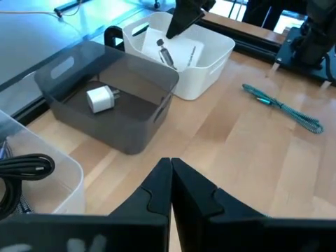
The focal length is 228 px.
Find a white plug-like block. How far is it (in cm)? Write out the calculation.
Pixel: (102, 99)
Edges: (88, 102), (114, 94)
Span in pixels = √((114 - 88)² + (102 - 94)²) = 27 px
Actual span ≈ 4.7 cm
Depth = focal length · actual span / span in pixels = 228 · 4.7 / 27 = 39.7 cm
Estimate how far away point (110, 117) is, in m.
0.399
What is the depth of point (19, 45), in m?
2.193
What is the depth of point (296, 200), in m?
0.316
